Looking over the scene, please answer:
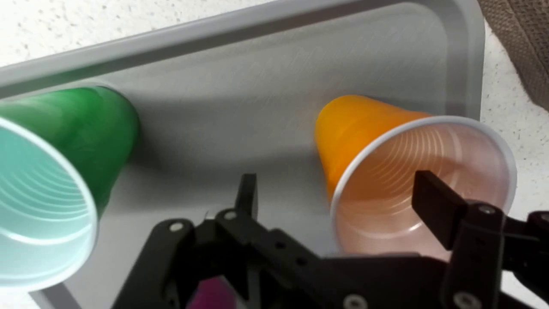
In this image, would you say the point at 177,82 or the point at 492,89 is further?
the point at 492,89

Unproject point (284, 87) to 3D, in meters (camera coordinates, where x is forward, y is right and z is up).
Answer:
(0.244, 0.006, 0.050)

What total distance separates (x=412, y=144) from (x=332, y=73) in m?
0.083

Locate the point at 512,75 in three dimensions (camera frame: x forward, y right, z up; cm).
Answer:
(26.1, 19.6, 6.3)

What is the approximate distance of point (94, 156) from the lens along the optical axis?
0.487 ft

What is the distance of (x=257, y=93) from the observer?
0.244m

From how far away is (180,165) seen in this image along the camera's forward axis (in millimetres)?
262

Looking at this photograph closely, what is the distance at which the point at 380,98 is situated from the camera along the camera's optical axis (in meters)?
0.255

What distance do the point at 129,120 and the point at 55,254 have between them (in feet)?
0.315

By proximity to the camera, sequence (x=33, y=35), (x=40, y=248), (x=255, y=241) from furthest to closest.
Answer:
(x=33, y=35) → (x=40, y=248) → (x=255, y=241)

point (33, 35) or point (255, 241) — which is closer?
point (255, 241)

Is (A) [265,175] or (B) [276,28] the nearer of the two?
(B) [276,28]

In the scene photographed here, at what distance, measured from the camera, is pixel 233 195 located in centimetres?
27.9

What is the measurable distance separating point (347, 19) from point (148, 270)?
209 millimetres

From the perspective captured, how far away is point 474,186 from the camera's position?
175 millimetres

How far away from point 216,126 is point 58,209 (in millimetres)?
118

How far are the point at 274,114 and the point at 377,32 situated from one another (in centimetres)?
9.9

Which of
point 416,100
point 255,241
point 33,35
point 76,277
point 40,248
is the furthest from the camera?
point 76,277

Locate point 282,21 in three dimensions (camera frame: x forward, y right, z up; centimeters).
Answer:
(22.0, 0.4, 9.1)

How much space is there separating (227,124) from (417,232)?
15.7cm

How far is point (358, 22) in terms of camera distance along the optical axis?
0.230 m

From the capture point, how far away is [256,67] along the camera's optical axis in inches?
9.27

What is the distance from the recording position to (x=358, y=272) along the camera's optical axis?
8.7 cm
